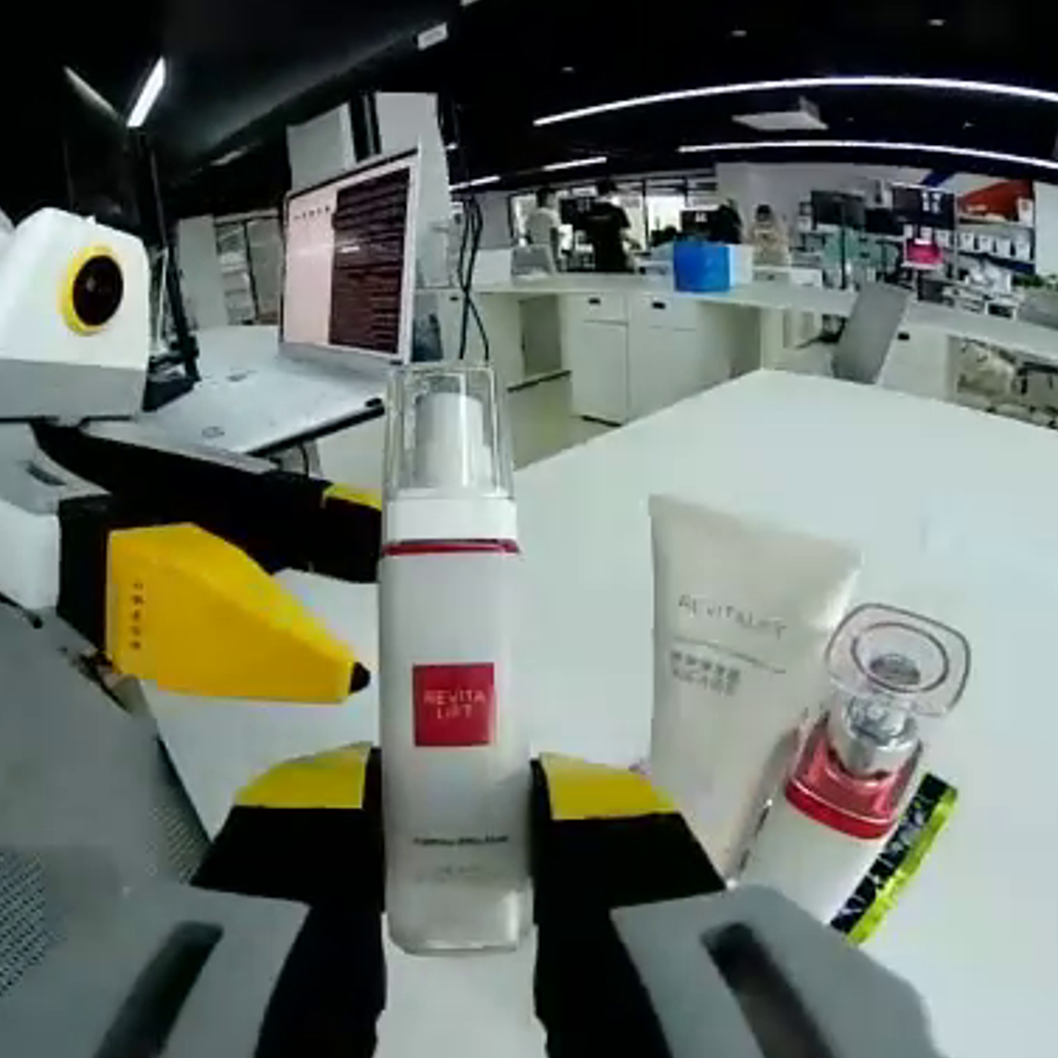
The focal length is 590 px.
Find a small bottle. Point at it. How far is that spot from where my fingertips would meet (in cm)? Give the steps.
Where the fingertips would meet: pixel (514, 734), depth: about 12.8 cm
Small bottle: pixel (450, 725), depth: about 10.0 cm
Forward = object depth - fingertip depth = 10.0 - 12.8 = -2.8 cm
Right of the fingertips: about -1.4 cm
Down from the fingertips: about -1.4 cm
Straight-line distance = sqrt(forward^2 + right^2 + down^2) = sqrt((-2.8)^2 + (-1.4)^2 + (-1.4)^2) = 3.4 cm
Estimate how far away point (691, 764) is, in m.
0.16
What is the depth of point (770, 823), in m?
0.13
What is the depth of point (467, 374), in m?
0.12
